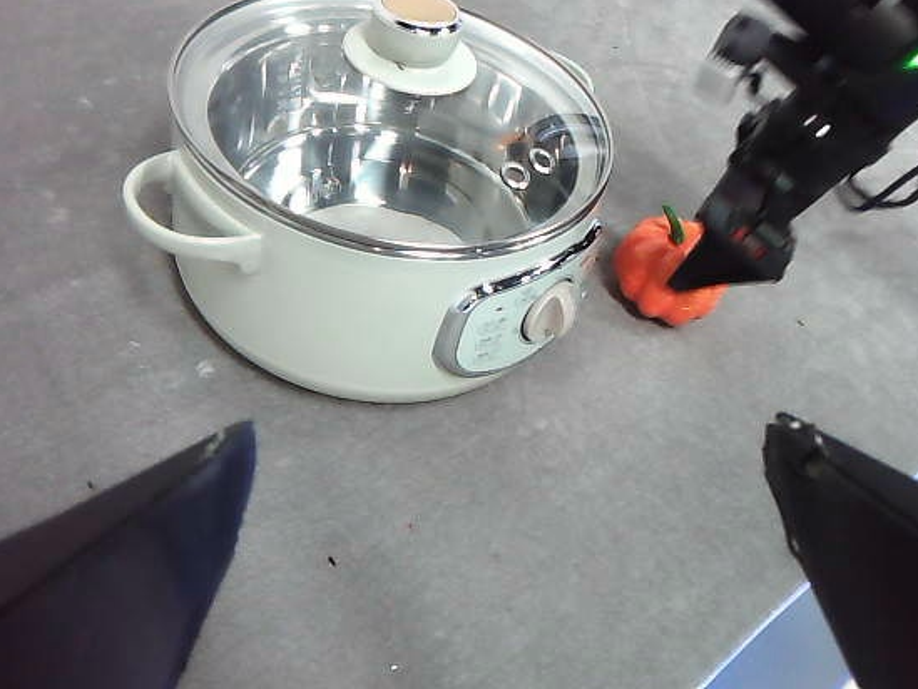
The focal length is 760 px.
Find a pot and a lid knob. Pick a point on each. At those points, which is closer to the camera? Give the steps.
Pot: pixel (385, 171), depth ≈ 53.6 cm
Lid knob: pixel (407, 45), depth ≈ 37.1 cm
Comparison: 37.1 < 53.6
Answer: lid knob
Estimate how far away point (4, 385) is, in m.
0.403
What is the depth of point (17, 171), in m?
0.510
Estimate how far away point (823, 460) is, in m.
0.112
